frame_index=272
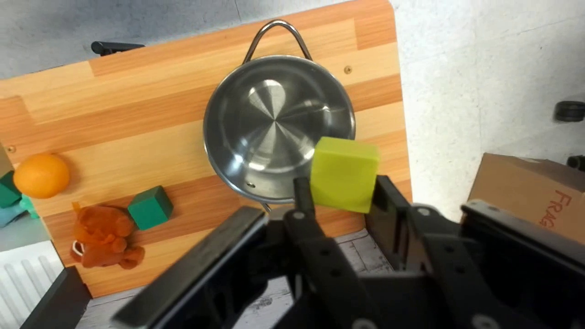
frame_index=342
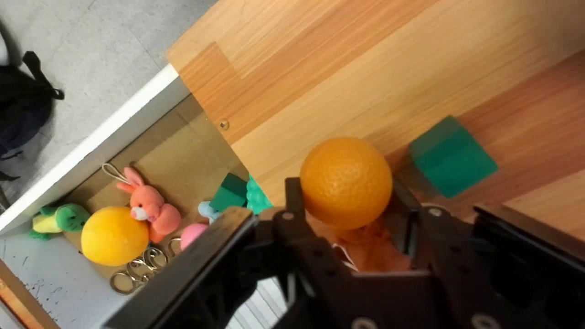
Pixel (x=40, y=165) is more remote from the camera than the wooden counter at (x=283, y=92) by 861 mm.
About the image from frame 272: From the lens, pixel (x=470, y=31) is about 840 mm away.
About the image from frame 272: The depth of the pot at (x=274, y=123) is 327 mm.
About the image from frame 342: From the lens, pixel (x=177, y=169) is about 359 mm away.
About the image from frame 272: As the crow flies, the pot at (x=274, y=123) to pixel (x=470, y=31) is 751 mm.
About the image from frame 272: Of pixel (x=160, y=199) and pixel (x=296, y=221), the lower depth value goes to pixel (x=296, y=221).
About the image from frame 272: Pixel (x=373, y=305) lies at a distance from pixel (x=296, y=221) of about 49 mm.
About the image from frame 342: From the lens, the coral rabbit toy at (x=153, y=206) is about 353 mm away.
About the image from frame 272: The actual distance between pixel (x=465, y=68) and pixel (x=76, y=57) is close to 961 mm.
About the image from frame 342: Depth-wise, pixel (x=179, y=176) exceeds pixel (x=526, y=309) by 255 mm.
